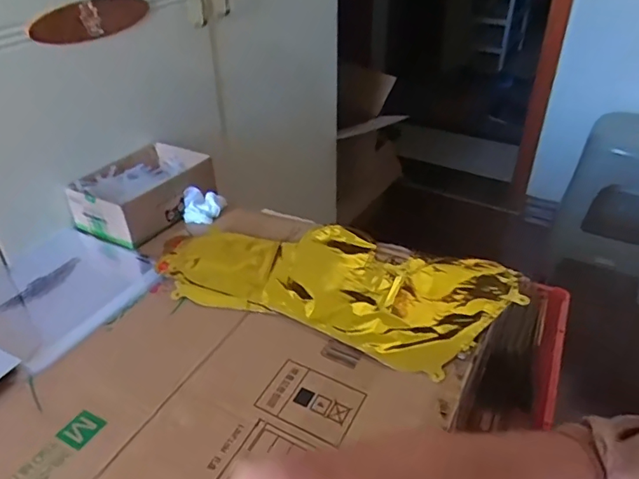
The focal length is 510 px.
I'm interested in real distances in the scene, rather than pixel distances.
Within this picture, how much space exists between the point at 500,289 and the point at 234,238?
0.349 m

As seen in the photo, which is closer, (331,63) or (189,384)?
(189,384)

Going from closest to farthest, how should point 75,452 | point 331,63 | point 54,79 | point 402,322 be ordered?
point 75,452, point 402,322, point 54,79, point 331,63

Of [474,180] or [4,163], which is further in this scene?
[474,180]

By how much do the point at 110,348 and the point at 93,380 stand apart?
0.044m

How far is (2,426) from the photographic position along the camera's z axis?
0.471 metres

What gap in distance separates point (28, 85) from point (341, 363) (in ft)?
2.365

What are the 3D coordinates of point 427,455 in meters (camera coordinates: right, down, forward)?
(0.054, 0.109, 0.259)

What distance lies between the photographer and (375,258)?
681mm

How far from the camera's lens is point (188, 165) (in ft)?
2.695

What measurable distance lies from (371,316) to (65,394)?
333mm

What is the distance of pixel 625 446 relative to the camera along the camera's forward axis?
1.010ft

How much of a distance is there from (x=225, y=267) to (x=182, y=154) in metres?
0.280

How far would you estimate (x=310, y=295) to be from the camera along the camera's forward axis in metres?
0.607

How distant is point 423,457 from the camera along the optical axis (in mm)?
257

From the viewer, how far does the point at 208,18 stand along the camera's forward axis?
89.6cm

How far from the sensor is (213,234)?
703 mm

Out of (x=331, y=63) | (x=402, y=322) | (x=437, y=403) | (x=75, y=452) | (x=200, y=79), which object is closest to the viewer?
(x=75, y=452)

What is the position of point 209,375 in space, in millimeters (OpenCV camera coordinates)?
(-113, 140, 519)

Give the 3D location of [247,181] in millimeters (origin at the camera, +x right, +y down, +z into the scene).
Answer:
(-214, -171, 1483)

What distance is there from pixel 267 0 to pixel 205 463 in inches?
46.78

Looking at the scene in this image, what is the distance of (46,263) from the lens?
73.2 cm

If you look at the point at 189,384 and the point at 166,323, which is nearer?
the point at 189,384
